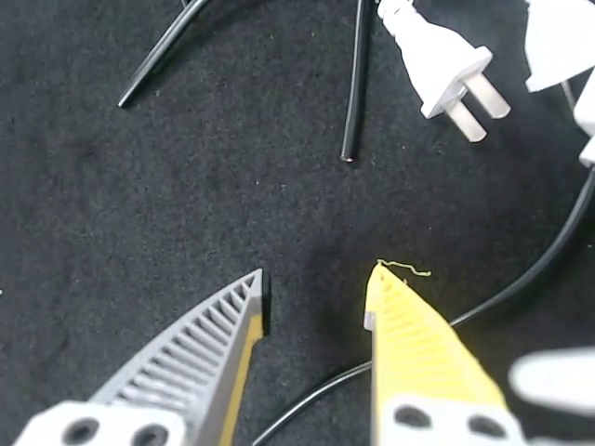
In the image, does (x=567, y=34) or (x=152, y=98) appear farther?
(x=152, y=98)

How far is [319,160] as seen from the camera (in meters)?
0.143

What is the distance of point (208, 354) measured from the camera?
9.2 centimetres

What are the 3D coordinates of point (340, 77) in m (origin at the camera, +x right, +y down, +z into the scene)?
(0.018, -0.048, 0.145)

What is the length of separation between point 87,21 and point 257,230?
11.3 centimetres

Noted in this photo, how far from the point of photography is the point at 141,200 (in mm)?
157

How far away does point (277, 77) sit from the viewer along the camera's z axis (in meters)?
0.150

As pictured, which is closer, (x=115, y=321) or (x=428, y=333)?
(x=428, y=333)

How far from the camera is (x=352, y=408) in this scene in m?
0.132

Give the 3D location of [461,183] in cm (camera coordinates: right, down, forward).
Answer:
(5.4, -1.1, 13.2)

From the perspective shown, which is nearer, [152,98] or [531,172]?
[531,172]

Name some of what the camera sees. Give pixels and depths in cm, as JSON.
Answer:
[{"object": "loose white plug", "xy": [439, 68], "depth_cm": 12.1}]

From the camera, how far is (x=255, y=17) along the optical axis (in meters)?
0.155

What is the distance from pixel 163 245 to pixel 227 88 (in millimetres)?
62

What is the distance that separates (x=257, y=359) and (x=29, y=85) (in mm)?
144

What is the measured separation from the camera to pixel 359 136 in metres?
0.141

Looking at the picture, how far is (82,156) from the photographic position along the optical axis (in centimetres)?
16.5

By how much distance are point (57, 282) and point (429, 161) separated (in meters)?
0.142
